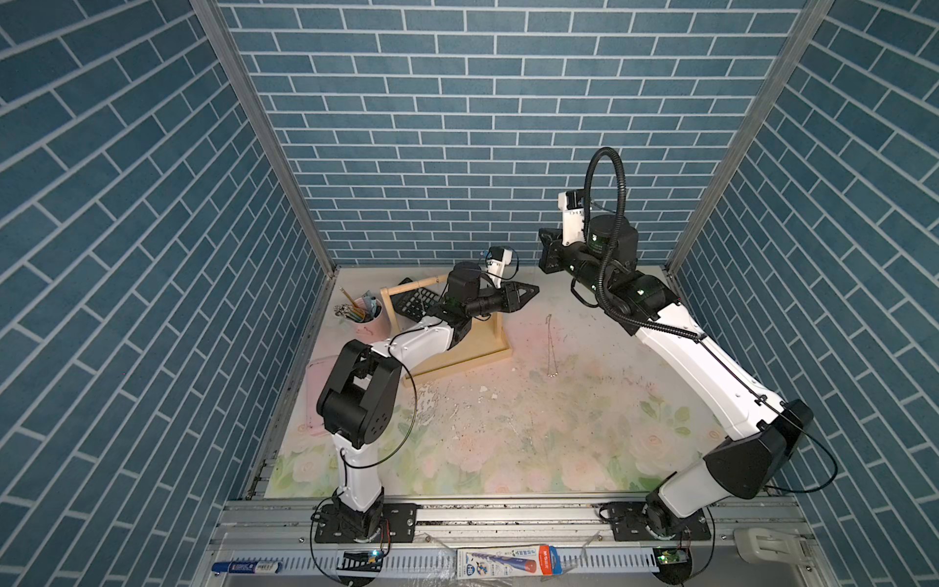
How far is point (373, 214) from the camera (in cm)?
109.6
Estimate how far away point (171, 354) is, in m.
0.637
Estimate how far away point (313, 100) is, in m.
0.854
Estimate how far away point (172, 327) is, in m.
0.640
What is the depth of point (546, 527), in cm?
75.6
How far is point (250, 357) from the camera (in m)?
0.859
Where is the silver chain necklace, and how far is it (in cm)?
(552, 364), 99.9 cm
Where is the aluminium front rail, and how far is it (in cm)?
(263, 528), 76.6 cm
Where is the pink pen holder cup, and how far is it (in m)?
(368, 318), 0.944 m
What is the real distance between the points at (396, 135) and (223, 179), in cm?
39.7
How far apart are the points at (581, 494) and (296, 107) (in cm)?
112.0
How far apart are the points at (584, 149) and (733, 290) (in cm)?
55.3
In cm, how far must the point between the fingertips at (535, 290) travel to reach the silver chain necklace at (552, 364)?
26.1
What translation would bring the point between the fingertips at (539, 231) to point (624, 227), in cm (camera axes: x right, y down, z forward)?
9.3, 3.1, -19.8
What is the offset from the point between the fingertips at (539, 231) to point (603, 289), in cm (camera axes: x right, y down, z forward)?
6.6, 12.0, -18.9
